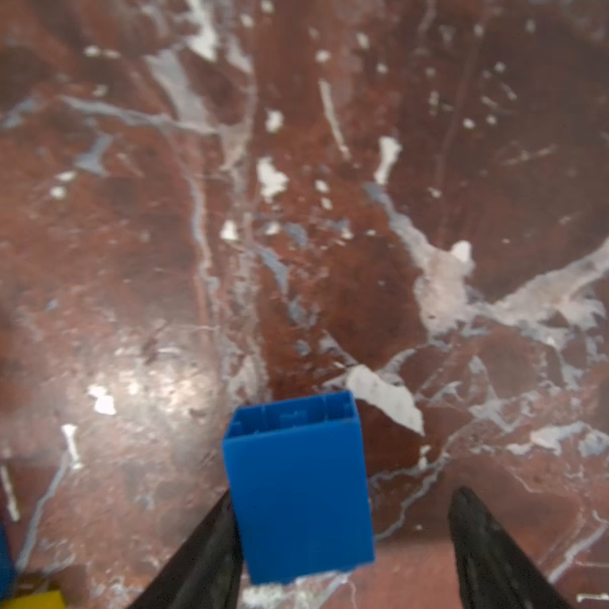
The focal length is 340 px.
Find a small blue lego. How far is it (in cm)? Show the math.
Location: (291, 445)
Opposite edges: (232, 500), (366, 478)
Apparent size = √((366 − 232)² + (500 − 478)²) = 136 px
Real size ≈ 3.1 cm
Distance = focal length × real size ÷ apparent size = 340 × 3.1 ÷ 136 = 7.8 cm
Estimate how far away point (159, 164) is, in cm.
7.9
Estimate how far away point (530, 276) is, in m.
0.09
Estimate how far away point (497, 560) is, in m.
0.07
